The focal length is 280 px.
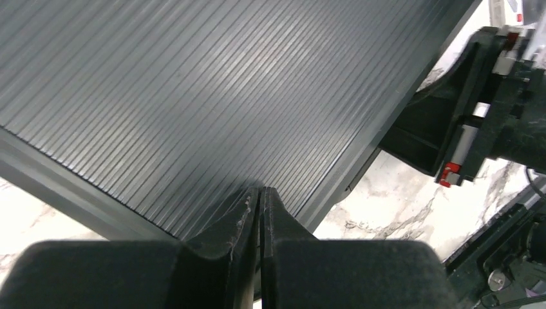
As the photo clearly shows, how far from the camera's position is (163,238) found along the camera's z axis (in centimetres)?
13.8

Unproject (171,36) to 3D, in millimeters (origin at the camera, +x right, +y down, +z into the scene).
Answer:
(-50, -58, 133)

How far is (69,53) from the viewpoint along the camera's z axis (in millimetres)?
121

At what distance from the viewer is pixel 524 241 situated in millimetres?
369

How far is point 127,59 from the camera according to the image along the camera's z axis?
12.8 centimetres

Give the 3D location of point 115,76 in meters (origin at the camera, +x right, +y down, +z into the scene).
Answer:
(-0.074, -0.037, 0.127)

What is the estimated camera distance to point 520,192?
37.5 cm

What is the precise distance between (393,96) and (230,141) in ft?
0.353

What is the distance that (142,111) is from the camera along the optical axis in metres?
0.132

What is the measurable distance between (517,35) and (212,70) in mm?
182

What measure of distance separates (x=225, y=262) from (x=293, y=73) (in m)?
0.118

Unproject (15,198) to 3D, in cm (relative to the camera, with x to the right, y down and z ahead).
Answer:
(-18.8, 3.0, 19.9)

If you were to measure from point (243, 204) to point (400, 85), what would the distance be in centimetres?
13.0

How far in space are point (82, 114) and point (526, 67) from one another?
22.6cm

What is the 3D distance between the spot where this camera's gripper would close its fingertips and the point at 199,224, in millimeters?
36

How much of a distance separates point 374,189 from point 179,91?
232 mm

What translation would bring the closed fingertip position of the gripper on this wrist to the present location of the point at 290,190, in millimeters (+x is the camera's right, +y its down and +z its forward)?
(16, 0, 10)

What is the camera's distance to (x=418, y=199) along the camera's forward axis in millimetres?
318

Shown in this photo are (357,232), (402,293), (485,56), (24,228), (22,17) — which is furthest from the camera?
(357,232)

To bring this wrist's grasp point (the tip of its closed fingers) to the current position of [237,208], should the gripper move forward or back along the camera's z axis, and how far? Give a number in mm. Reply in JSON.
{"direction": "back", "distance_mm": 40}

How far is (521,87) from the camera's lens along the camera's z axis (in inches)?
5.98

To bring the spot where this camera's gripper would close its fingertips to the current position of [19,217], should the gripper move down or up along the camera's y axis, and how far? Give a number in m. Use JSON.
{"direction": "down", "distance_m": 0.025}

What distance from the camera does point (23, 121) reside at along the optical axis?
118 millimetres

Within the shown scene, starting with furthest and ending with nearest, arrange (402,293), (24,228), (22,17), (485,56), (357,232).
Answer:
1. (357,232)
2. (24,228)
3. (485,56)
4. (22,17)
5. (402,293)

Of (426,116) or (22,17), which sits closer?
(22,17)

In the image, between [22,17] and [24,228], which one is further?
[24,228]
